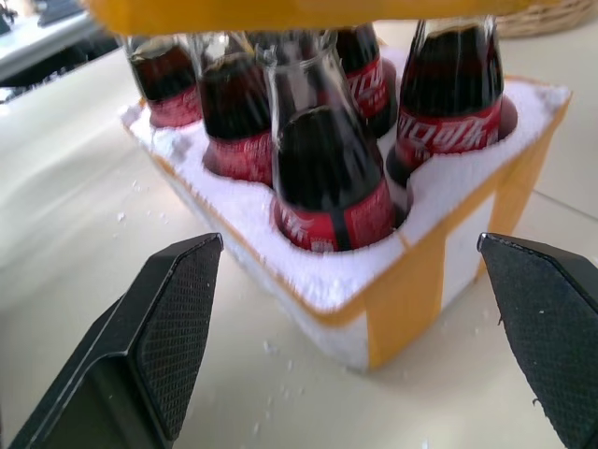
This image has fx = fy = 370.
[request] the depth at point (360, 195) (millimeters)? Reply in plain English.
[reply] Point (360, 195) is at a depth of 145 millimeters.
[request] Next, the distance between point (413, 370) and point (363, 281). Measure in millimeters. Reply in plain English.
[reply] The direct distance between point (413, 370) and point (363, 281) works out to 98 millimeters.
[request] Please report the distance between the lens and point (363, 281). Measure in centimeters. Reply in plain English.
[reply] Relative to the camera, point (363, 281) sits at a depth of 14.0 centimeters.
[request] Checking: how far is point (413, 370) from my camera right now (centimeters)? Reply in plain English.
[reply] The camera is separated from point (413, 370) by 20.5 centimeters.
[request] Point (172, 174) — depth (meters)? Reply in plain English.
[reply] Point (172, 174) is at a depth of 0.234 meters.
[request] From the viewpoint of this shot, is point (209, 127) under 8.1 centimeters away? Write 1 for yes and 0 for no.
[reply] 0
